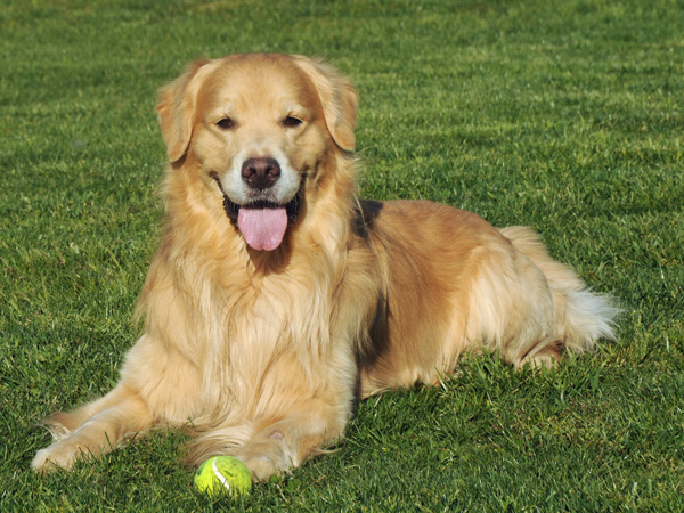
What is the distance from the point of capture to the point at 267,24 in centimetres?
1911

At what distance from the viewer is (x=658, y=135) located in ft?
27.7

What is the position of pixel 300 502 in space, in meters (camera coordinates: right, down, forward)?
(-0.15, 0.89, 3.03)

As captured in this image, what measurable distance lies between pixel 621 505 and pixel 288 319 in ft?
5.36

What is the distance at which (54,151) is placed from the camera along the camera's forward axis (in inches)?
374

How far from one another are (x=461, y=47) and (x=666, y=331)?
1193 centimetres

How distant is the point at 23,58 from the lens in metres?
17.0

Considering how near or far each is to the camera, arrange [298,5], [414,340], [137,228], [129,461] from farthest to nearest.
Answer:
[298,5] > [137,228] > [414,340] > [129,461]

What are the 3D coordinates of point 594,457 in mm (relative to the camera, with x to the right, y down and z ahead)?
(997, 794, 3279)

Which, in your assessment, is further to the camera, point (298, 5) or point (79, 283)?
point (298, 5)

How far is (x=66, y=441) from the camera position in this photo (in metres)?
3.46

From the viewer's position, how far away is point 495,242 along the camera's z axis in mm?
5023

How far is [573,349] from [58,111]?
963cm

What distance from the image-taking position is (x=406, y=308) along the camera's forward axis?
455 centimetres

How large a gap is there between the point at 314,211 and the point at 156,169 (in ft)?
16.1

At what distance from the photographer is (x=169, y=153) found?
155 inches

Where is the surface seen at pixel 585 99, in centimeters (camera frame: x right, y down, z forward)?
(300, -193, 1024)

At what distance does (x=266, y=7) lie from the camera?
2062cm

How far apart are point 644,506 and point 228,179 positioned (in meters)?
2.09

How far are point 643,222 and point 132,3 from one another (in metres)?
19.2

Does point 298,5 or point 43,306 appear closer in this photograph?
point 43,306

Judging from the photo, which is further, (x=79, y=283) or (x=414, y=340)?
(x=79, y=283)

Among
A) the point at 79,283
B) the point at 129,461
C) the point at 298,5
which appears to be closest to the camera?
the point at 129,461
